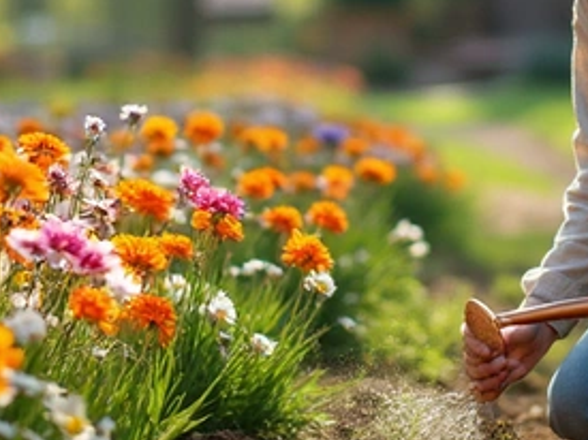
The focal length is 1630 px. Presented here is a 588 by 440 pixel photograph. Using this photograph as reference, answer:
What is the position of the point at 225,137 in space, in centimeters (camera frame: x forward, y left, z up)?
(702, 30, 36)

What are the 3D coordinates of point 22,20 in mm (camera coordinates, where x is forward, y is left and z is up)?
(43511, 7284, 5360)

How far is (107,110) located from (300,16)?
29.3 metres

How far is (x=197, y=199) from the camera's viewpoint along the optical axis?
10.4 feet

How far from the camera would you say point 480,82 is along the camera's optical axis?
22.5m

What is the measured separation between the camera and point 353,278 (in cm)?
482

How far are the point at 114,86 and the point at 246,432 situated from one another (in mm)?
12518

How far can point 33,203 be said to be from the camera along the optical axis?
10.8ft

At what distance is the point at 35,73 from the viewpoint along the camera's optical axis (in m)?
20.5

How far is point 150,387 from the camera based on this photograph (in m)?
2.94

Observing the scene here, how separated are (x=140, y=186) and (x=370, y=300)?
197cm

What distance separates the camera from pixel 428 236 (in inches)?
300

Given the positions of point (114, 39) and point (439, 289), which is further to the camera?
point (114, 39)

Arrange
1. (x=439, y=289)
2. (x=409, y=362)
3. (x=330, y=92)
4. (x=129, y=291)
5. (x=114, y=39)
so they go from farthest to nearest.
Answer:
(x=114, y=39)
(x=330, y=92)
(x=439, y=289)
(x=409, y=362)
(x=129, y=291)

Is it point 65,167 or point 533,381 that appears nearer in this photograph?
point 65,167

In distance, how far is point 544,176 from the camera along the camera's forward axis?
36.7 ft

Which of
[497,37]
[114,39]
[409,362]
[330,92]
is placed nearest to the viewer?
[409,362]

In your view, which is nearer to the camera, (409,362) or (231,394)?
(231,394)

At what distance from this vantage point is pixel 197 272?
341cm

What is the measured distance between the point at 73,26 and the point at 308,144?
42910 millimetres

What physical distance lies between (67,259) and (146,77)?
1463 cm

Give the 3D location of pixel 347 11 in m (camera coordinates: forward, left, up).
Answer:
(25.49, -0.84, 3.28)

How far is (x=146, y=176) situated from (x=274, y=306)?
730 mm
